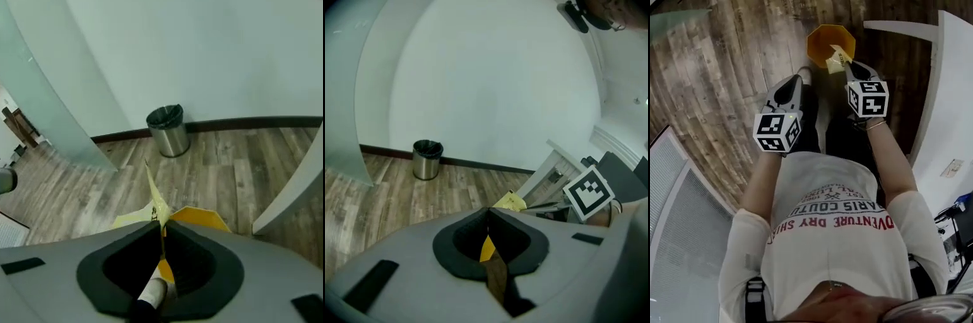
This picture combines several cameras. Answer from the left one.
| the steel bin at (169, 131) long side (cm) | 36.1 |
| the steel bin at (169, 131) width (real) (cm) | 21.6 |
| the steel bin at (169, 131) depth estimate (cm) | 80.0 |
